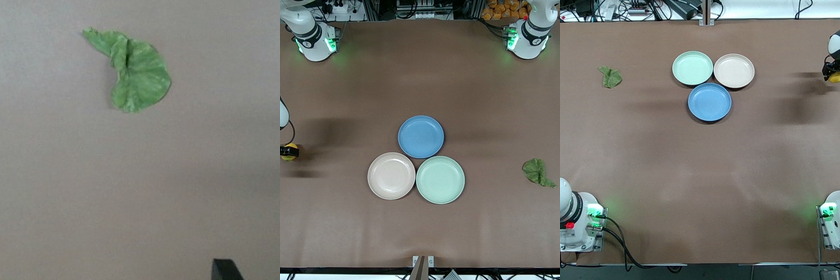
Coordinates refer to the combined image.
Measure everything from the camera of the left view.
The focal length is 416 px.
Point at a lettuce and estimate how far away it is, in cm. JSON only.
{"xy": [134, 70], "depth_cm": 61.1}
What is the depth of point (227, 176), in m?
0.632
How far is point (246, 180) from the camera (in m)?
0.631
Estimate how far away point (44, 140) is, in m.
0.642
